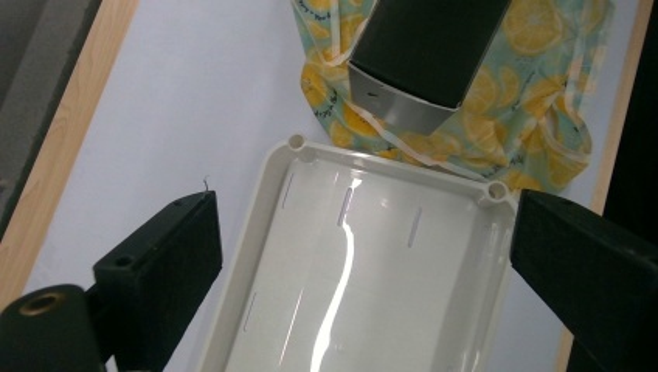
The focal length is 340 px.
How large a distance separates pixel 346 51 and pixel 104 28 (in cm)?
34.2

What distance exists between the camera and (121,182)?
0.360 metres

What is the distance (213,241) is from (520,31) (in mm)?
290

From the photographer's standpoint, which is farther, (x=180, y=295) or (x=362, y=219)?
(x=362, y=219)

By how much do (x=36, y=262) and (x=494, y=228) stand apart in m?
0.472

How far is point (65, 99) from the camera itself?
0.417m

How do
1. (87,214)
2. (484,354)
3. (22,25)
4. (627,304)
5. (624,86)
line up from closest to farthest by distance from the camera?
(627,304), (484,354), (624,86), (87,214), (22,25)

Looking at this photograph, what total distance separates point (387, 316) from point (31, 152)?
0.473 m

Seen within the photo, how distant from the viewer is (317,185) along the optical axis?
1.027 ft

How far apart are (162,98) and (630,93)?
44.7 centimetres

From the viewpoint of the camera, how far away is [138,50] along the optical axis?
0.381 m

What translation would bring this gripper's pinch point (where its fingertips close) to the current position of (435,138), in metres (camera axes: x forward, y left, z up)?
(0.119, -0.064, 0.039)

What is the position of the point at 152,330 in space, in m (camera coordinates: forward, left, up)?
(0.066, 0.035, -0.029)

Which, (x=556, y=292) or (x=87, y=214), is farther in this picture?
(x=87, y=214)

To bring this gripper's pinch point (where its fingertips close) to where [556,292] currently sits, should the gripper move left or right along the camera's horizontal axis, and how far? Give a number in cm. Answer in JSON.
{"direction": "right", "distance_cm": 4.3}

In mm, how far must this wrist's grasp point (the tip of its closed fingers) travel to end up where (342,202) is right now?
193

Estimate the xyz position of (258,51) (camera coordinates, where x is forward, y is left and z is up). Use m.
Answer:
(0.349, 0.072, 0.139)

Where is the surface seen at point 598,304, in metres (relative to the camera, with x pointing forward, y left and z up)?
(0.067, -0.054, -0.024)

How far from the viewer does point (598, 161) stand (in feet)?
0.893

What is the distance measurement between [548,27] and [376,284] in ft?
0.817

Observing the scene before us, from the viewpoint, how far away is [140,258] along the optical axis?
6.4 cm

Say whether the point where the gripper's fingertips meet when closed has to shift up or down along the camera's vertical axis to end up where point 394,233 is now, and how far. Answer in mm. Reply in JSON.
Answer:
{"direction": "down", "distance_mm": 35}

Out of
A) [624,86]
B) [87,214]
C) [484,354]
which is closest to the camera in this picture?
[484,354]

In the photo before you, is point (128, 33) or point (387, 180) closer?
point (387, 180)

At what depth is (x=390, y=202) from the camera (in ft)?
0.973

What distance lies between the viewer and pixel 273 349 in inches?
11.75

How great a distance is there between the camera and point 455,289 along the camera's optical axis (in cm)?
27.4
